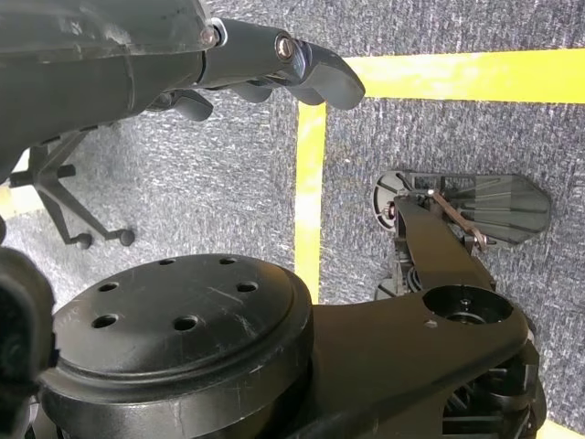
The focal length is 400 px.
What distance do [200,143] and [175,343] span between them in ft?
2.613

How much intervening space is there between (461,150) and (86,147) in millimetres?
1087

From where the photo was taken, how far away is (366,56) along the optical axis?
0.589 metres

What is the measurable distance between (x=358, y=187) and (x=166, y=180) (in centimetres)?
54.1

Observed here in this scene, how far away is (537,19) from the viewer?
0.462m

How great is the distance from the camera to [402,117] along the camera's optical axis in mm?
583

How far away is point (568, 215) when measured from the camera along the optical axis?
497 millimetres

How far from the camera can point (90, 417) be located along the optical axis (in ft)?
0.371

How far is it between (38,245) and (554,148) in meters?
1.914

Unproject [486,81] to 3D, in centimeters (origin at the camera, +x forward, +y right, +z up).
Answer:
(50.7, 24.1, 17.2)

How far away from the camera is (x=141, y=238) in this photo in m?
1.137

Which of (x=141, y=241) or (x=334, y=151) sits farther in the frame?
(x=141, y=241)

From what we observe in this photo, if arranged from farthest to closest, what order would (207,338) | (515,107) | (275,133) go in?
(275,133), (515,107), (207,338)

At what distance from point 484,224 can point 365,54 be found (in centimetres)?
29.5

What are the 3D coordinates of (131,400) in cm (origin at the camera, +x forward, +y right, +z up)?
(11.2, -4.7, -5.3)

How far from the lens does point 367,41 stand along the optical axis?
0.582m

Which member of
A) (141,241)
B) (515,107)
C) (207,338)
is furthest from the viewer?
(141,241)

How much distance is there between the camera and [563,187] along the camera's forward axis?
1.612 feet

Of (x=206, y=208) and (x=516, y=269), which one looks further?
(x=206, y=208)

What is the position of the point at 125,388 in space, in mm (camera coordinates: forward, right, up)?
(115, -50, -51)

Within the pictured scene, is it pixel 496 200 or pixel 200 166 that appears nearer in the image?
pixel 496 200

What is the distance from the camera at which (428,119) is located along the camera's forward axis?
1.845 ft

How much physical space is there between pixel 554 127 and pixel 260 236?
0.536 m
